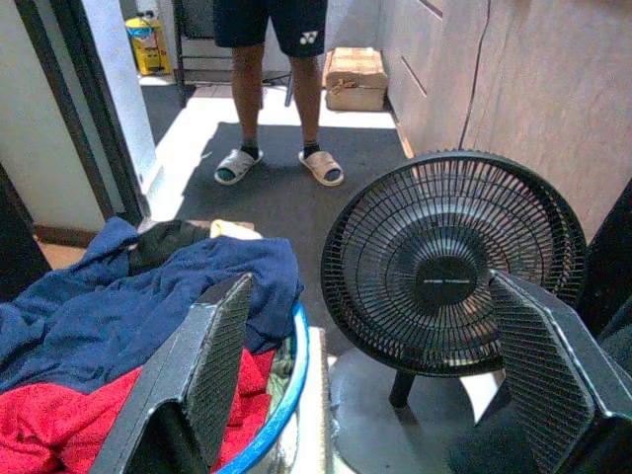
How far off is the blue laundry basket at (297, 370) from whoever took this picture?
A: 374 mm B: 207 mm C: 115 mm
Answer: A
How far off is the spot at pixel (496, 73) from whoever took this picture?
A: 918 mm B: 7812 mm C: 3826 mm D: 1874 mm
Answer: A
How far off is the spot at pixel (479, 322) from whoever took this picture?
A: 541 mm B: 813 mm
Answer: A
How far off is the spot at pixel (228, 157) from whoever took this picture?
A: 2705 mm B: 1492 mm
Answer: B
